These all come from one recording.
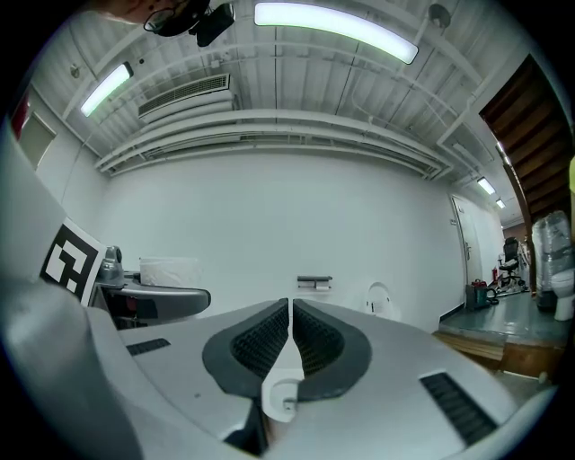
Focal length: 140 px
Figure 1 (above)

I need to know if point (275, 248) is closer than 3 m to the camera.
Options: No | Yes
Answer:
Yes
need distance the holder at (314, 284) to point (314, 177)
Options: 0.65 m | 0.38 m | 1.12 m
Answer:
1.12 m
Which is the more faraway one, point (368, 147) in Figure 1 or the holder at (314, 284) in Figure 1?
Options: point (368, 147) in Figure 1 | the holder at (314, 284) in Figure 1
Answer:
point (368, 147) in Figure 1
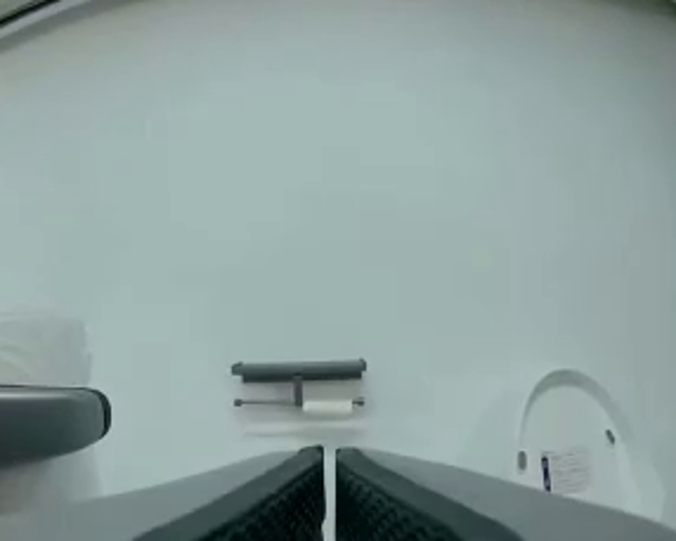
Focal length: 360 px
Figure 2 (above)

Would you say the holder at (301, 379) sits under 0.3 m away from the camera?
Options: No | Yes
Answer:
No
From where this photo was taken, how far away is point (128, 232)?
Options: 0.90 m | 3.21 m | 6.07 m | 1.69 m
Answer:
0.90 m
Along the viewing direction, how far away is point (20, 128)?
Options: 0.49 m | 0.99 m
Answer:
0.99 m
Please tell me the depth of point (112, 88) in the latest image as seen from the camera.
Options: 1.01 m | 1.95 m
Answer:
1.01 m
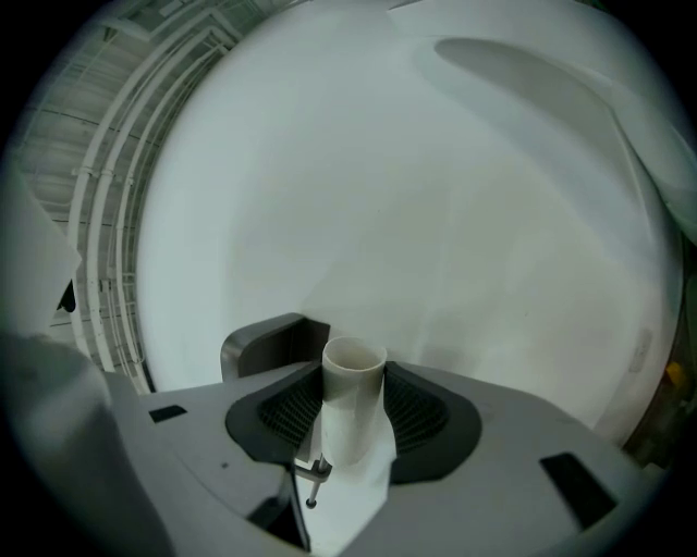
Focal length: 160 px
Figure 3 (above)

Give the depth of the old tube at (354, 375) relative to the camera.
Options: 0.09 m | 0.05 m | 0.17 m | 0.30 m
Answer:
0.09 m
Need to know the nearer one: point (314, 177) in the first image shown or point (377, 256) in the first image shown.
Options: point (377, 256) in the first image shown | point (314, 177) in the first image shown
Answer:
point (377, 256) in the first image shown
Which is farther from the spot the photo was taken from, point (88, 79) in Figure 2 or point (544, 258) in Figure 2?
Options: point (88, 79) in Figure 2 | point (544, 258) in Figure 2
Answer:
point (88, 79) in Figure 2
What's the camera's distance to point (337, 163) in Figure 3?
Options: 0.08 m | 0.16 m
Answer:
0.16 m
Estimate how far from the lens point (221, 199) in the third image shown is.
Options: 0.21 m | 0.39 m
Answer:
0.21 m
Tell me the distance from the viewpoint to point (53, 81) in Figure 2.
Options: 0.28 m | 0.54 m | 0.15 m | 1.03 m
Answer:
1.03 m
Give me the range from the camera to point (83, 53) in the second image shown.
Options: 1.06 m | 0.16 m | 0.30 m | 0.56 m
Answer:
1.06 m
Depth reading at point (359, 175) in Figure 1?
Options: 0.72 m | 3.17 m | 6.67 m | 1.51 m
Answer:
1.51 m
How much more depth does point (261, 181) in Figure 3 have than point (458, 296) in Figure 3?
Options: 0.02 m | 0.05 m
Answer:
0.05 m
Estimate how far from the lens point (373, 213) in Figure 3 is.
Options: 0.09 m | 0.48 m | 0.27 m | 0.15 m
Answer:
0.15 m
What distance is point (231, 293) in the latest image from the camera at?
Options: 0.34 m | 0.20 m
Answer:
0.20 m
